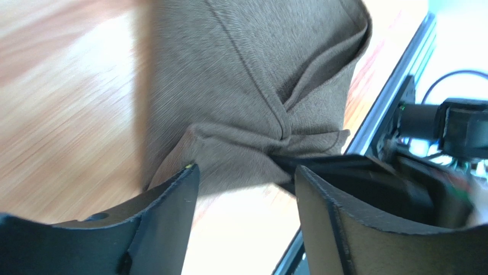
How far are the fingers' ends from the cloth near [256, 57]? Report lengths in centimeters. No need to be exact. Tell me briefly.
Looks like 10 cm.
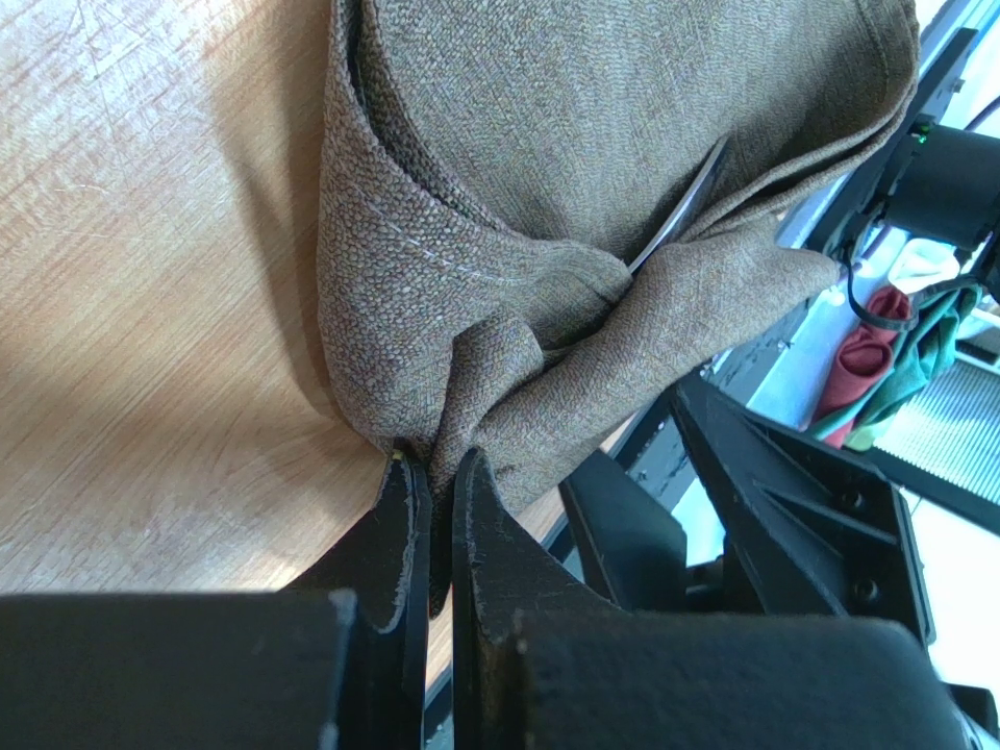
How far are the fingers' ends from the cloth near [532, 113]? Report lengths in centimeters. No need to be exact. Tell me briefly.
Looks like 8 cm.
